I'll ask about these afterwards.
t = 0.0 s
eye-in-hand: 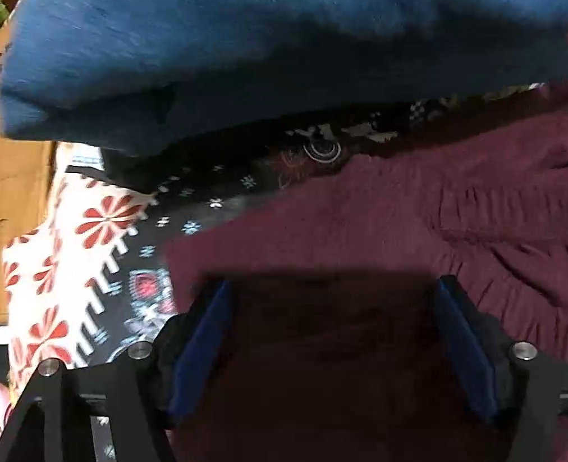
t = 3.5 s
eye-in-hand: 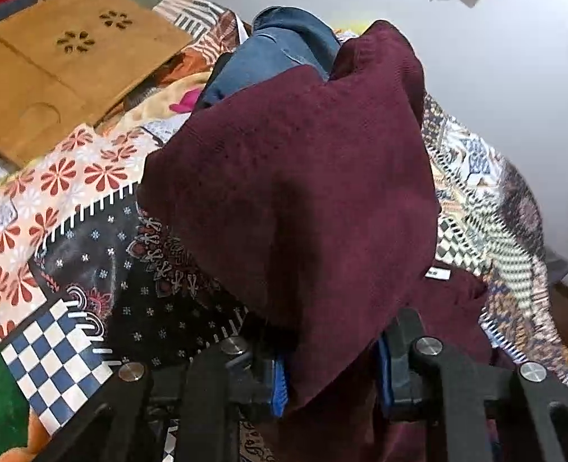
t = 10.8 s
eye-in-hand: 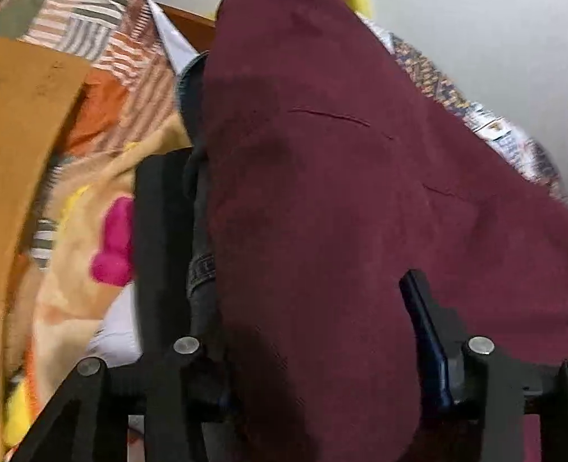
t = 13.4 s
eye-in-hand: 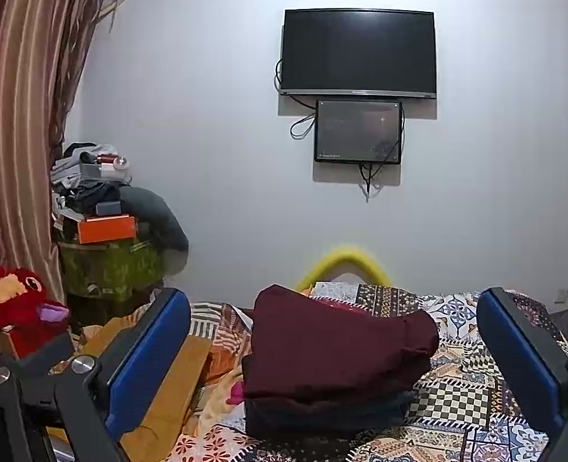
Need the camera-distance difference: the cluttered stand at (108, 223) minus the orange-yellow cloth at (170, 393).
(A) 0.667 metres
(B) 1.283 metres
(A)
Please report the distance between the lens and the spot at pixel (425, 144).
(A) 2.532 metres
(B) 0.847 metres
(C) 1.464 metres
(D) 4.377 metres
(C)
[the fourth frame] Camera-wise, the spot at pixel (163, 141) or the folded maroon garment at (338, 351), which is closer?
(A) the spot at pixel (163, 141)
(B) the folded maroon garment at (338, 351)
(B)
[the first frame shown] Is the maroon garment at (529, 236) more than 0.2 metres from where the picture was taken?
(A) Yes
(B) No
(B)
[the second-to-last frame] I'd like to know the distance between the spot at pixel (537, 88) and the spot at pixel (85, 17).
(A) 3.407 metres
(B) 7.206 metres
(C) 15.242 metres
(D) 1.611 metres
(D)
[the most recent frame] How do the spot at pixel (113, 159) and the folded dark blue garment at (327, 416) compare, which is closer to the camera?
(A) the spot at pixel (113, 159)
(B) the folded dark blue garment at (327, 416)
(B)
